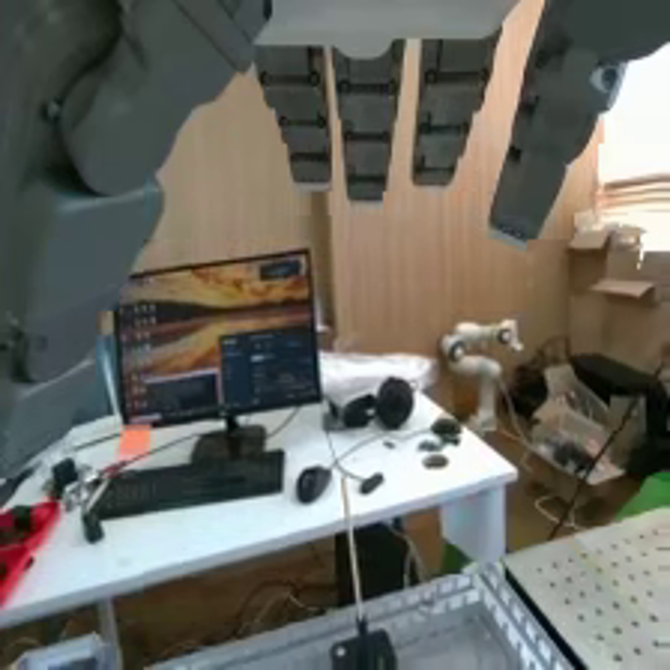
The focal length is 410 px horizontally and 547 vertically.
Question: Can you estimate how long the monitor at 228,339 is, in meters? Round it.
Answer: 0.53 m.

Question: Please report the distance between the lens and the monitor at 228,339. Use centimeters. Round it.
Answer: 112 cm.

